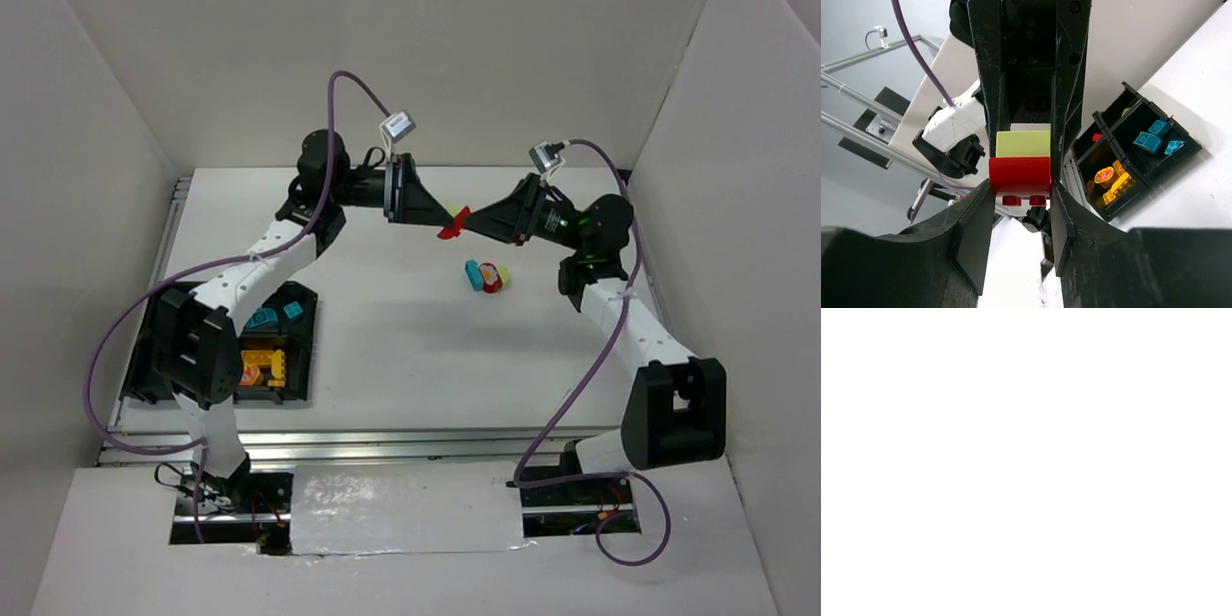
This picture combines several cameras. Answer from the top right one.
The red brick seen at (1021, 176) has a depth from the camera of 12.8 centimetres.
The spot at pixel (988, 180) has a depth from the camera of 13.6 centimetres.
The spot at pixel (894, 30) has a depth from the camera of 181.1 centimetres.
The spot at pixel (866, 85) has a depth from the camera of 203.7 centimetres.
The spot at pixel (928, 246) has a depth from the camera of 5.5 centimetres.
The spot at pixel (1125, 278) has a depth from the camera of 3.8 centimetres.
